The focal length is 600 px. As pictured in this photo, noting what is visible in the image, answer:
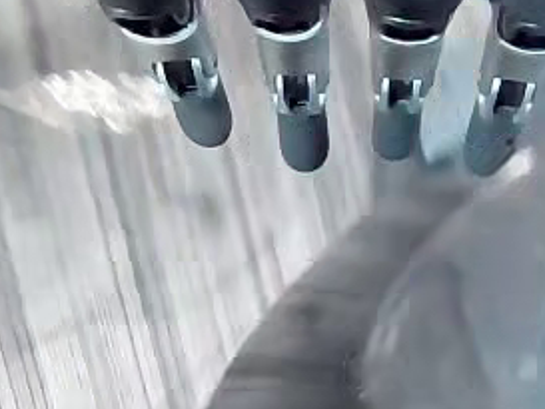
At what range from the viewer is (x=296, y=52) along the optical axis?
0.517 ft

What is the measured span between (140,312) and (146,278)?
32mm

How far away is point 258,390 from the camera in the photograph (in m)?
0.27

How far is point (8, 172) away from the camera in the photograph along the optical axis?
57.1cm

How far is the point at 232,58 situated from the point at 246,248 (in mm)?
197

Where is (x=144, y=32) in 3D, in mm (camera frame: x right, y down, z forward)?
(-20, -29, 114)

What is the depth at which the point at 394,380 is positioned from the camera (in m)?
0.19

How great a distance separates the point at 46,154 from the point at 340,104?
0.30 m

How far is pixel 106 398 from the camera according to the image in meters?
0.58

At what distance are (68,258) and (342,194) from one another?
0.28 metres

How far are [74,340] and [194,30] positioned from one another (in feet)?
1.67

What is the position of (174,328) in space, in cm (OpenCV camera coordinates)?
(-8.9, 11.9, 60.9)

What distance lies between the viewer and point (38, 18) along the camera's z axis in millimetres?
588

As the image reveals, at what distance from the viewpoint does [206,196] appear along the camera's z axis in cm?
63.9

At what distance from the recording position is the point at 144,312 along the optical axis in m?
0.60

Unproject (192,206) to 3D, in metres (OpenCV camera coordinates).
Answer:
(-0.073, 0.003, 0.630)

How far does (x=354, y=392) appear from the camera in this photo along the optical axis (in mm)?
193

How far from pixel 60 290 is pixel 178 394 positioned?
14.1cm

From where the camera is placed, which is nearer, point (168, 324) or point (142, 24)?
point (142, 24)
